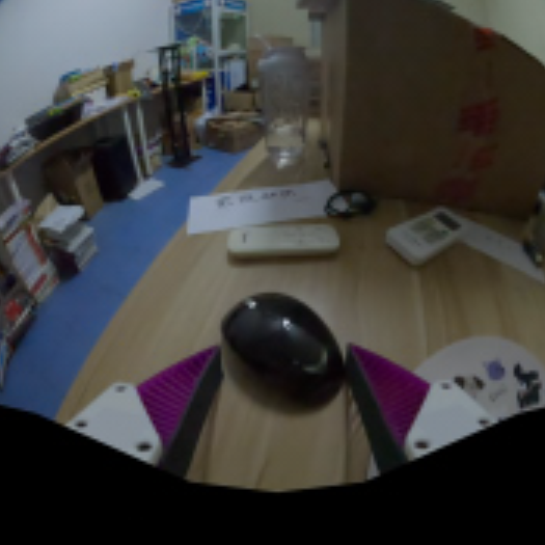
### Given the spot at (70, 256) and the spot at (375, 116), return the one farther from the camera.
The spot at (70, 256).

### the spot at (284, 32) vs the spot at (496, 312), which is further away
The spot at (284, 32).

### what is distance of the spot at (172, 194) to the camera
About 188.0 cm.

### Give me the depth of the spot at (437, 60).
About 20.9 cm.

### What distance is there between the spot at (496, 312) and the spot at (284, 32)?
About 398.5 cm.

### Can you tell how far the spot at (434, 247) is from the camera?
About 27.0 cm.

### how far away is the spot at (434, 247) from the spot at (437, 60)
About 24.2 cm.

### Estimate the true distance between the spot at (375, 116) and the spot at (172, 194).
About 185.4 cm.

